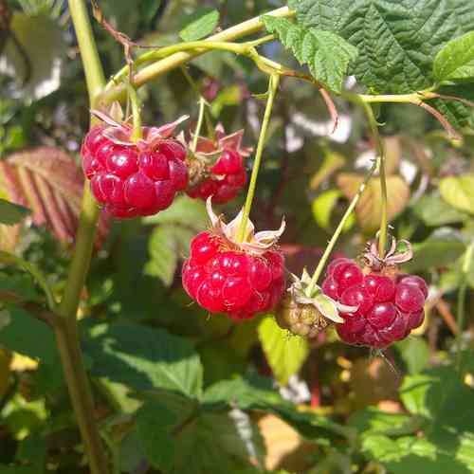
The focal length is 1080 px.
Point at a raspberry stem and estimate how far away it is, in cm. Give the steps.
Pixel: (258, 155)
Endpoints: (239, 241), (277, 74)
Apparent span = sqrt((277 - 239)**2 + (241 - 74)**2) = 171 px
Actual span ~ 2.9 cm
Distance = focal length * actual span / apparent span = 1080 * 2.9 / 171 = 18.3 cm
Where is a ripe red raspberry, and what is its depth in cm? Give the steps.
Pixel: (234, 270)
Endpoints: (190, 255), (283, 287)
Apparent span = sqrt((283 - 190)**2 + (287 - 255)**2) = 98 px
Actual span ~ 1.7 cm
Distance = focal length * actual span / apparent span = 1080 * 1.7 / 98 = 18.7 cm
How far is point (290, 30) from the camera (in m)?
0.187
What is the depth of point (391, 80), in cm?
19.3
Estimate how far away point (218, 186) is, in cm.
22.3
